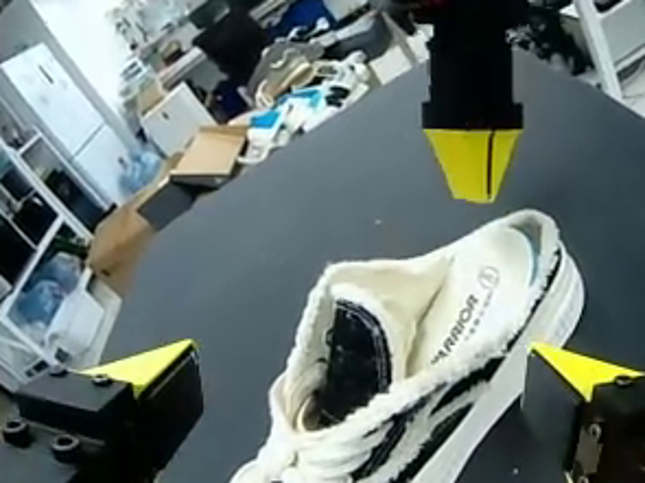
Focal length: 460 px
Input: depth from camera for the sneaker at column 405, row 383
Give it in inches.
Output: 7.0
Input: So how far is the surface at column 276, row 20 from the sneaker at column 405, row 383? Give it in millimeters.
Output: 4387
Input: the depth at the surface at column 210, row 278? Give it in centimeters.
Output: 55.1
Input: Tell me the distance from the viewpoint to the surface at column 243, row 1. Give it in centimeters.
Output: 394.3
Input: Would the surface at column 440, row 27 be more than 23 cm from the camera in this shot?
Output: Nope.
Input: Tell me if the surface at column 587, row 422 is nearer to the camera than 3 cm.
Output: Nope.
